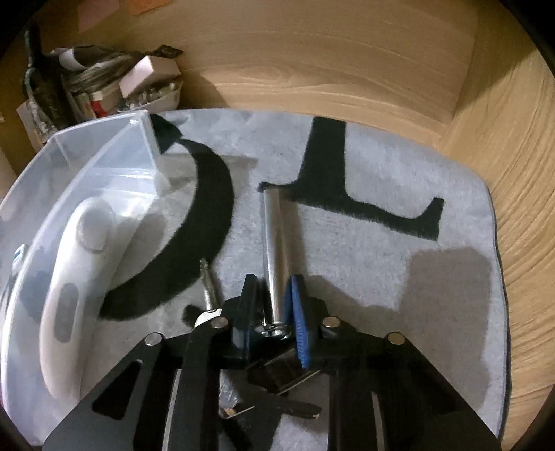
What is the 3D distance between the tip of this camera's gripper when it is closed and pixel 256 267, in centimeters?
1.8

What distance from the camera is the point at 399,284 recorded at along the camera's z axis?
0.125 m

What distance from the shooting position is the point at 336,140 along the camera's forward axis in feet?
0.696

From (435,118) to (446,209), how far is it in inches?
6.92

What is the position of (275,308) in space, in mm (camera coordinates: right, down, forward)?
(2, 40, 106)

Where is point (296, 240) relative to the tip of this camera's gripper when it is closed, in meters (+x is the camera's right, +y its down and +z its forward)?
(0.015, -0.030, 0.017)

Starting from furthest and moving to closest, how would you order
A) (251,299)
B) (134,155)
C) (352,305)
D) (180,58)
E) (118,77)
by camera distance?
(180,58) → (118,77) → (134,155) → (352,305) → (251,299)

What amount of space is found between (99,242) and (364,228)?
0.192 m

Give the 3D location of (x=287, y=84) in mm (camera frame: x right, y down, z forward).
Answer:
(22, -210, 258)

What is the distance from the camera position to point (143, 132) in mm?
123

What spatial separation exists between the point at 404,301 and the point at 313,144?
0.170 m

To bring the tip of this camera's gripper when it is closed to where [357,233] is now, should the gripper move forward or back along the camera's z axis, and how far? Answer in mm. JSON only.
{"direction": "forward", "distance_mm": 19}

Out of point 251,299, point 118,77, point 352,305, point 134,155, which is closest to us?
point 251,299

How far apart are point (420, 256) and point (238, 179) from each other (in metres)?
0.164

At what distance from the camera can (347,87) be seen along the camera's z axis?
239mm

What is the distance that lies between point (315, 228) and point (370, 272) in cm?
4.9

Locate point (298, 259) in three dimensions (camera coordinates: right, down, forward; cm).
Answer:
(1.7, 1.9, 13.7)

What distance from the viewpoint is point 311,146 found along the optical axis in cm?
20.6

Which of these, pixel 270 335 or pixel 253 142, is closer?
pixel 270 335

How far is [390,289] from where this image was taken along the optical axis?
0.405ft

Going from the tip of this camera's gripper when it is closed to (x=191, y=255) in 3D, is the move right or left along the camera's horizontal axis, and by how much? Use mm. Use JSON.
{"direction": "left", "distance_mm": 55}

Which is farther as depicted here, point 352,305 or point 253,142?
point 253,142

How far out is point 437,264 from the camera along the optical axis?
0.132 meters

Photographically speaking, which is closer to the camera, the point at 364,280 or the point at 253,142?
the point at 364,280

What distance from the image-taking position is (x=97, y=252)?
10.9 cm

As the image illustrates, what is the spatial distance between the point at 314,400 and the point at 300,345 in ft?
0.164

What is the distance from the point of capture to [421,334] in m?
0.103
